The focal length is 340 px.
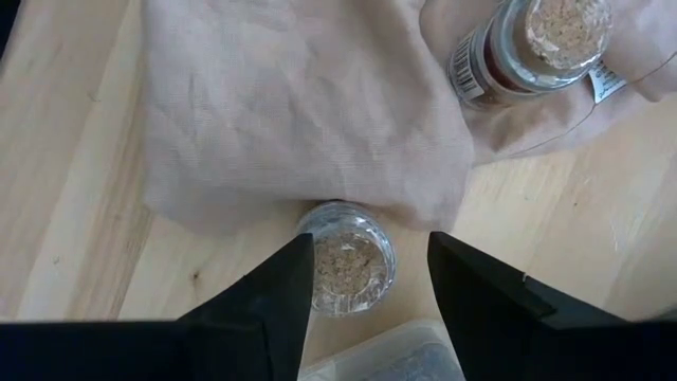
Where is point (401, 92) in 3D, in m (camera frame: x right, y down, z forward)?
(0.026, -0.041, 0.142)

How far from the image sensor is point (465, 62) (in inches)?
5.85

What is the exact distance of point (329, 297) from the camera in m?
0.117

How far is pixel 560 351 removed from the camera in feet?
0.166

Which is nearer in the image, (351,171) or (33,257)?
(351,171)

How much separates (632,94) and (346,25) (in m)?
0.147

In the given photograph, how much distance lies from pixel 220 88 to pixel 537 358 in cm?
13.5

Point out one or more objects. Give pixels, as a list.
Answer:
- small cork-topped glass jar (344, 259)

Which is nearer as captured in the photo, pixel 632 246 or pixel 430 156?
pixel 430 156

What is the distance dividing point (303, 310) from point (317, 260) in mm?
31

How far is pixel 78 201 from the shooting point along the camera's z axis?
0.168 meters

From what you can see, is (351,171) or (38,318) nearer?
(351,171)

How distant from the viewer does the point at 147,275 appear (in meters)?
0.172

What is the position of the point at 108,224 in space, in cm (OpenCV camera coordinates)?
(-11.5, 1.7, 17.0)

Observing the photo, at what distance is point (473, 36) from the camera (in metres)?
0.147

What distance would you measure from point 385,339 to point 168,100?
151 mm

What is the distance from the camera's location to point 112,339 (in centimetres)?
3.5

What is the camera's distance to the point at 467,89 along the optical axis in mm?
155
